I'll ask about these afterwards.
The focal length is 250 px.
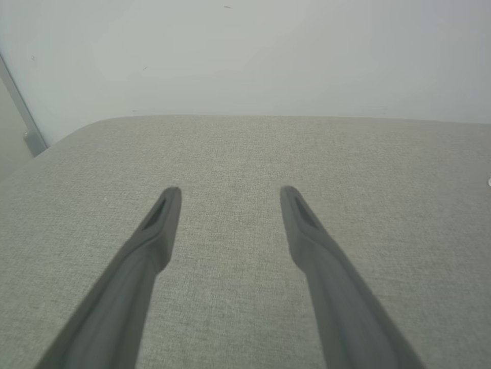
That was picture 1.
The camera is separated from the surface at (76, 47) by five hundred seventy-four millimetres.
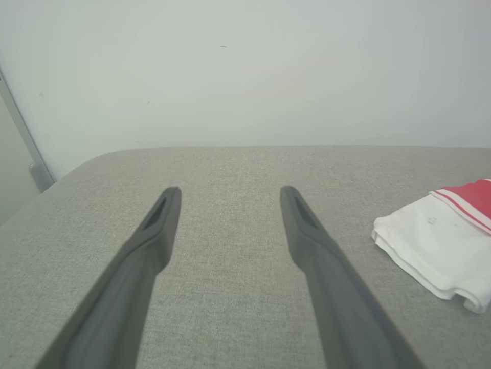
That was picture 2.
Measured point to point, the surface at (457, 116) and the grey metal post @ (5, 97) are one thousand one hundred sixty millimetres apart.
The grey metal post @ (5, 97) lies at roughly six hundred twenty-three millimetres from the camera.
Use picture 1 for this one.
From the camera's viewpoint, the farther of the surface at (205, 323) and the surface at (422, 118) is the surface at (422, 118).
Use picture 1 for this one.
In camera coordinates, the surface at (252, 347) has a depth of one hundred fifty-six millimetres.
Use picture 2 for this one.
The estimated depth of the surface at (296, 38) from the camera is five hundred twenty-five millimetres.
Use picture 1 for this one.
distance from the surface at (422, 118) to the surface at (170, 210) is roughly seven hundred four millimetres
